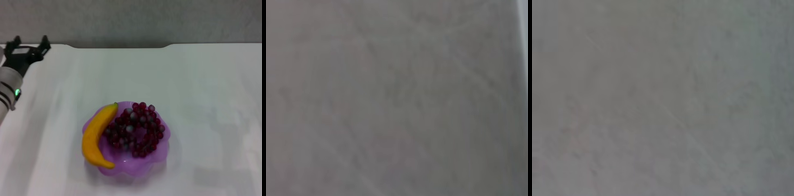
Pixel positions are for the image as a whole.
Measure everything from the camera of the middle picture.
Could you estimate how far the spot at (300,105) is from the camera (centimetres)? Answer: 49.8 cm
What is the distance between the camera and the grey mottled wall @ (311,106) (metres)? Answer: 0.500 m
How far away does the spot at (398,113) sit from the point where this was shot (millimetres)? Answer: 513 mm
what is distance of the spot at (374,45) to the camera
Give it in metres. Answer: 0.514 m
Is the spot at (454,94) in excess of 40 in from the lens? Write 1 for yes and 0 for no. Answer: 0
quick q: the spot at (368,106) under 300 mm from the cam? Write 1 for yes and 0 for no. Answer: 0
